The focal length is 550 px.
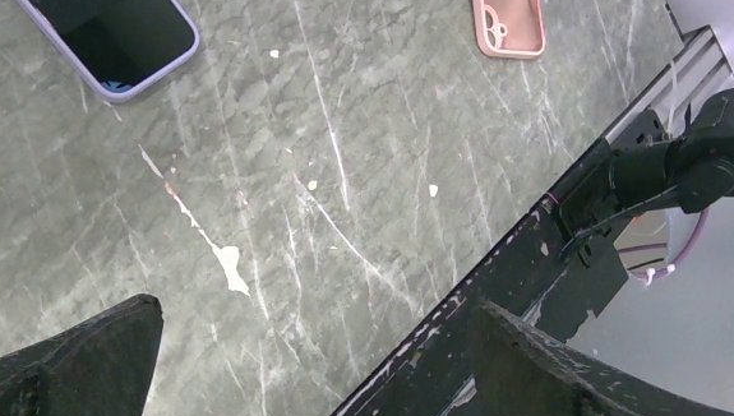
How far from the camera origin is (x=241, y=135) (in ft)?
1.201

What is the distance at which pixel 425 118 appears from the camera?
17.79 inches

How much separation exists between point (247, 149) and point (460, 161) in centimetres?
18.5

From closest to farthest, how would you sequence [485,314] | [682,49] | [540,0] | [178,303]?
[485,314], [178,303], [540,0], [682,49]

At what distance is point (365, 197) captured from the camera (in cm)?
41.1

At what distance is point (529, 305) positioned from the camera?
1.577 ft

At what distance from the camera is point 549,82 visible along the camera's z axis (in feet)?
1.770

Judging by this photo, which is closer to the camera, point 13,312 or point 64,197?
point 13,312

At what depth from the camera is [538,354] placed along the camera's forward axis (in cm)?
10.1

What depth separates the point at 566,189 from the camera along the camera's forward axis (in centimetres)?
52.8

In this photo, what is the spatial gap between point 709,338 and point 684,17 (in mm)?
391

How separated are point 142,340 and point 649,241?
1.852 feet

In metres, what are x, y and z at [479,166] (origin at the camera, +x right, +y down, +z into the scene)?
(0.094, -0.034, 0.476)

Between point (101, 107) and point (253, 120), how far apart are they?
0.095 metres

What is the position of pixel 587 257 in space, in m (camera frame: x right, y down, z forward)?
(0.205, 0.047, 0.523)

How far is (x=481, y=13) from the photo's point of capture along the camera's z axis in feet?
1.629

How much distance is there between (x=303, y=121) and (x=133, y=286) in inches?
6.34

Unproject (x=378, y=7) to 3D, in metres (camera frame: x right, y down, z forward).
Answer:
(0.008, -0.157, 0.443)

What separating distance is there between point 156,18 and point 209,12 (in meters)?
0.043

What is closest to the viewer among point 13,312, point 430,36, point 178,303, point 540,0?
point 13,312

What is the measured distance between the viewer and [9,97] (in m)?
0.296

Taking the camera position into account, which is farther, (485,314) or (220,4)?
(220,4)
